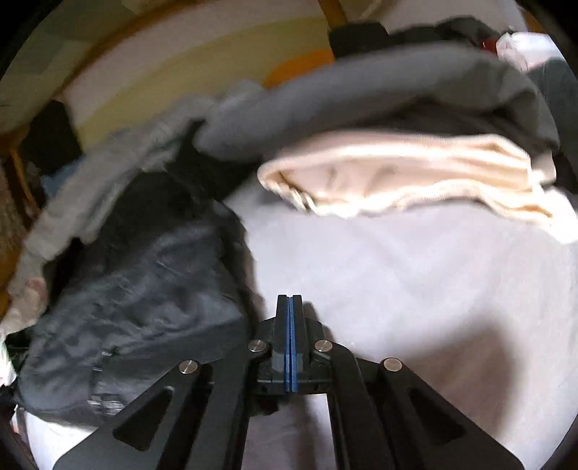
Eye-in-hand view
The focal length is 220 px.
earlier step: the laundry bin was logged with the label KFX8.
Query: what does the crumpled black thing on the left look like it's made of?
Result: it looks like some kind of soft fabric.
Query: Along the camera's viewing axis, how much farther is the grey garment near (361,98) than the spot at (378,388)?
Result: 66 millimeters
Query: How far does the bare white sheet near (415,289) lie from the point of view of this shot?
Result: 119 millimeters
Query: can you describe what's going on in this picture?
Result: a dark gripper reaches in from the bottom over a pale, sheet-like surface. there's a crumpled black piece of fabric on the left and a pile of grey, cream and dark fabric at the upper right. a blurry curved wooden-looking frame shows up in the background.
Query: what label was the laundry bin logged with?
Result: it was logged as KFX8.
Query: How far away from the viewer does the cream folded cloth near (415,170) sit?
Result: 157 millimeters
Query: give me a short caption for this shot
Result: a robot gripper over a pale surface scattered with rumpled clothes or cloths.
